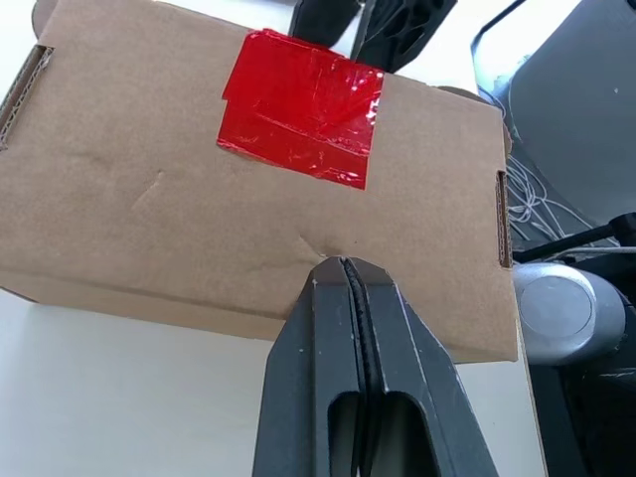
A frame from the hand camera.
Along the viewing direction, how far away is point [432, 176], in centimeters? approx. 12.8 cm
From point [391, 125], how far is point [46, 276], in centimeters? approx. 11.0 cm
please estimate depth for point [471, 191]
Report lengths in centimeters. approx. 13.1 cm
